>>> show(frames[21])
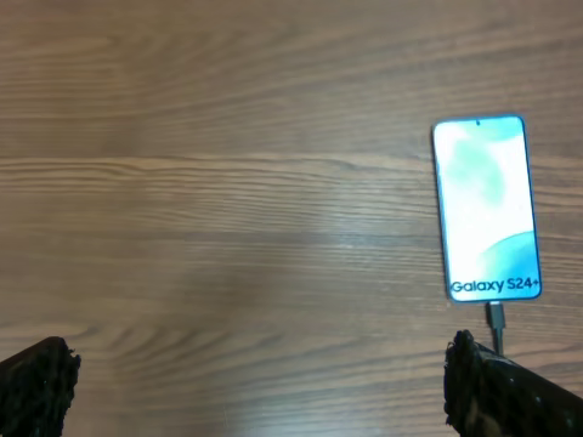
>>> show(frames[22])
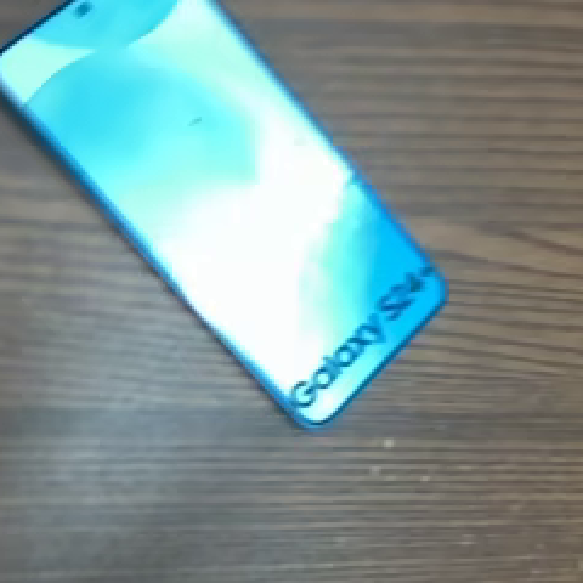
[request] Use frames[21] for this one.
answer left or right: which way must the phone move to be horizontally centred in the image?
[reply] left
